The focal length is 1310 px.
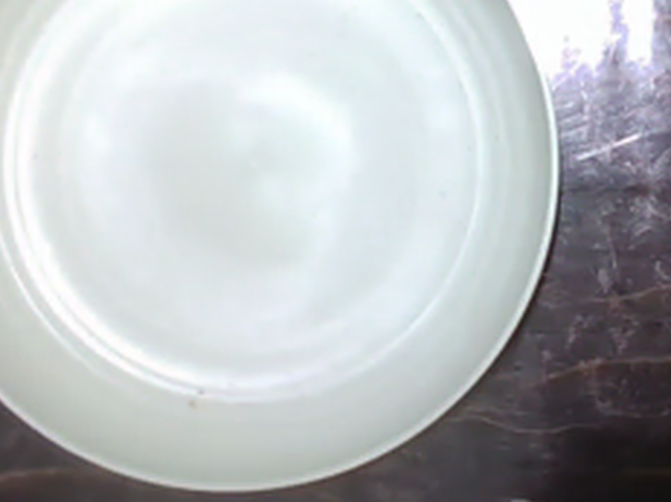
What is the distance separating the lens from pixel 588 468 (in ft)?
1.381

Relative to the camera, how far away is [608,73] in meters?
0.413

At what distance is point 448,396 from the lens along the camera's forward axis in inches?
15.97

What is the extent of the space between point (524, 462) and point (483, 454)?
1.4 centimetres

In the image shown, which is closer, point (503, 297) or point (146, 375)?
point (503, 297)

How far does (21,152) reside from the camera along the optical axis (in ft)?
1.436

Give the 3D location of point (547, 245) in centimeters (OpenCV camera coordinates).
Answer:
(6.4, -0.2, 39.7)

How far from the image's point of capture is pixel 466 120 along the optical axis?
417mm

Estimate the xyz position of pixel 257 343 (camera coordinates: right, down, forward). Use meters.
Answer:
(-0.024, 0.030, 0.431)

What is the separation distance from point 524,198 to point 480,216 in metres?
0.016

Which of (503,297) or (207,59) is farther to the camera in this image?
(207,59)

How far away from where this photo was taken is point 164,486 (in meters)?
0.445

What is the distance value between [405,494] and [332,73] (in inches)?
5.44

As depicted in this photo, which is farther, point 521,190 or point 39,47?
point 39,47

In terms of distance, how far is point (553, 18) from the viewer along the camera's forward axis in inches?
16.37

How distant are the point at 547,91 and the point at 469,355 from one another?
0.279ft

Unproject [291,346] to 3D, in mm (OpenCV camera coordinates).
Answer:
(-14, 31, 429)

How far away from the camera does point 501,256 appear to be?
0.408 m

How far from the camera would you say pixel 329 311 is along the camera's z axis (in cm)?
42.7

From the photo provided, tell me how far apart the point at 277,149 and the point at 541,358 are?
0.355 feet
